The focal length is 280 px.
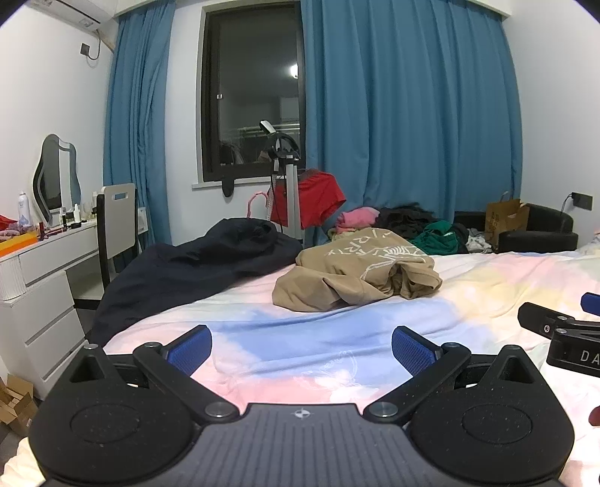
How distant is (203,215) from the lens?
213.4cm

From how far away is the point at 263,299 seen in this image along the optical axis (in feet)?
1.954

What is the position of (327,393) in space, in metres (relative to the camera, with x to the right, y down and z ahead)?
(0.035, 0.177, 0.333)

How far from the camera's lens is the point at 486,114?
1.498m

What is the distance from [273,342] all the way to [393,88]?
1.824 meters

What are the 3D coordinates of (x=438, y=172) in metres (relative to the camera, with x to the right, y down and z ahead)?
(0.938, -0.581, 1.673)

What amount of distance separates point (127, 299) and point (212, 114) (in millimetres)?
1969

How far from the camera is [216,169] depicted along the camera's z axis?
2.095 metres

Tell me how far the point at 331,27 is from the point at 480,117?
124.4 centimetres

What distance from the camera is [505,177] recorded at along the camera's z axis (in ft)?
5.341

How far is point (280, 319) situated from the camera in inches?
19.99

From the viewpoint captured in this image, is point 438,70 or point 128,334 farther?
point 438,70

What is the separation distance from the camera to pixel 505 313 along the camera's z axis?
46.6 centimetres

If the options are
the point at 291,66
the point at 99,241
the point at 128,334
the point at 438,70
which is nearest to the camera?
the point at 128,334

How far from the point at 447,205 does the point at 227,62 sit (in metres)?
2.067

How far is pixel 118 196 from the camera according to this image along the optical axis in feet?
4.227

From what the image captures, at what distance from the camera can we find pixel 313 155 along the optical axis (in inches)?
67.86

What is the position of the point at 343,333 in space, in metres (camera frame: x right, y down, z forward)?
(0.071, 0.127, 0.453)

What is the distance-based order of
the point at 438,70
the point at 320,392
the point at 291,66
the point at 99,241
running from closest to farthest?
the point at 320,392, the point at 99,241, the point at 438,70, the point at 291,66

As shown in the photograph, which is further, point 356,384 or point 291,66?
point 291,66

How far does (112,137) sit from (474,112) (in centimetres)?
295.4

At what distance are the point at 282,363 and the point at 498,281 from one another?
0.570m
